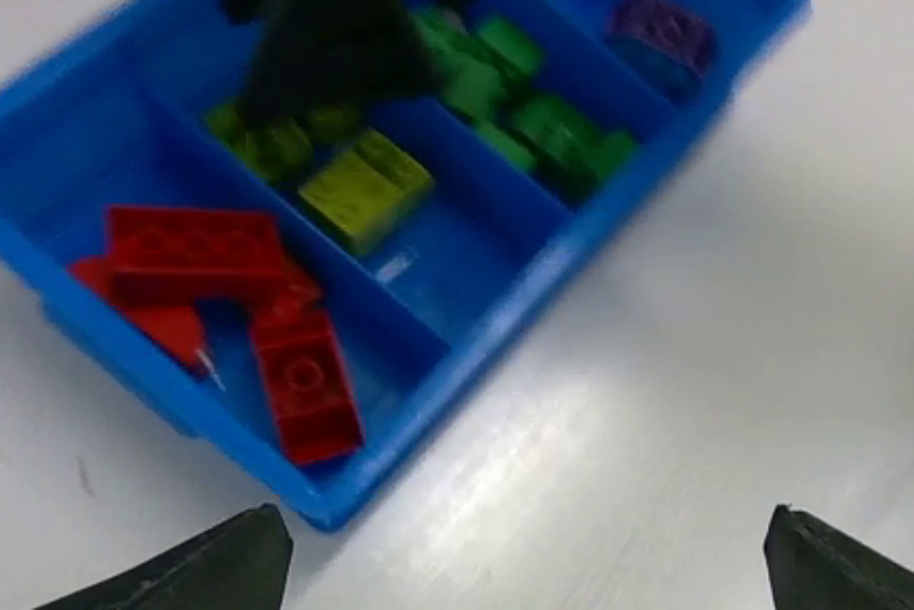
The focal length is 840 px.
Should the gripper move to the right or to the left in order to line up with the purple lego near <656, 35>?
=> right
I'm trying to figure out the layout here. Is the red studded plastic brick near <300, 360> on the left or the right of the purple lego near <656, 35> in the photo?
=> left
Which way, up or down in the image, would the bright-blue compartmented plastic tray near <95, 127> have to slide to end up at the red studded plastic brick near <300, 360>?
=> down
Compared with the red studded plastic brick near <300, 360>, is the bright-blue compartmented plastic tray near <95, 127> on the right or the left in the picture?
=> left
